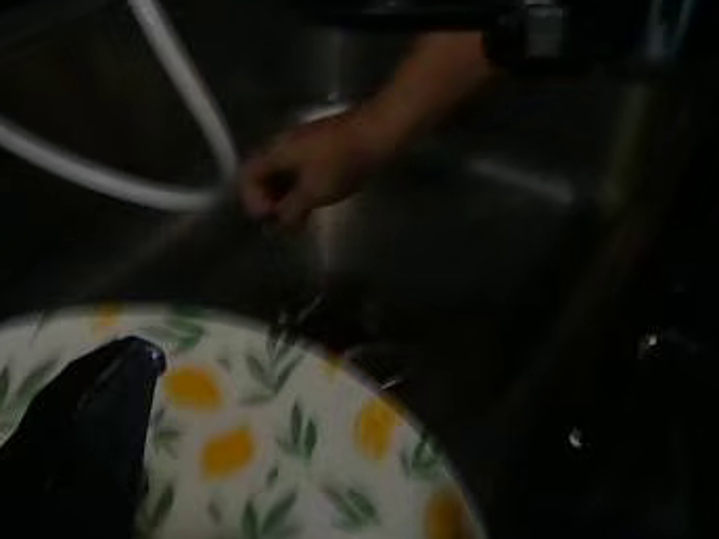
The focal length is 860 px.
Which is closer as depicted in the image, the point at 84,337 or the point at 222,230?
the point at 84,337

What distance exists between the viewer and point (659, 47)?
0.663ft

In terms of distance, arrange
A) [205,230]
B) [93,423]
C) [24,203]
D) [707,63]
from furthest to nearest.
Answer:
[205,230], [24,203], [707,63], [93,423]

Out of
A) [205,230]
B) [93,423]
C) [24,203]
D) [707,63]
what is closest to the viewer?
[93,423]

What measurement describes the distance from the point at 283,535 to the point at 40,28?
15.07 inches

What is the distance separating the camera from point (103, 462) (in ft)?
0.296

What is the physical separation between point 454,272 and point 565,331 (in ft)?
0.970

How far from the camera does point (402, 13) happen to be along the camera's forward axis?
0.667 feet

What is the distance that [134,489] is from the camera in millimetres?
98

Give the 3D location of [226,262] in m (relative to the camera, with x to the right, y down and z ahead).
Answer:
(-0.094, -0.006, 0.596)

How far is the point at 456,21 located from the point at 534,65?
0.077ft

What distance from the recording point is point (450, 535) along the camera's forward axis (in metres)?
0.199

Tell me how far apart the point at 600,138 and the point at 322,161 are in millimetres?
269

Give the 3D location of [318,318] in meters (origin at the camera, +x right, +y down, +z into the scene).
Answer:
(-0.027, 0.031, 0.562)

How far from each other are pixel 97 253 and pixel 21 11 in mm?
162

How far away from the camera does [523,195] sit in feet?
2.186

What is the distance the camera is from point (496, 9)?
0.204 metres

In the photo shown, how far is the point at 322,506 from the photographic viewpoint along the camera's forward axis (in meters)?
0.207

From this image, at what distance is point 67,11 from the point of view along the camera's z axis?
1.614 feet

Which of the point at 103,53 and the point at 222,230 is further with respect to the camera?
the point at 222,230

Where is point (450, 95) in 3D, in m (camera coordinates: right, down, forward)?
(0.050, -0.097, 0.465)

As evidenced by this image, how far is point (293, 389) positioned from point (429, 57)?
0.276m
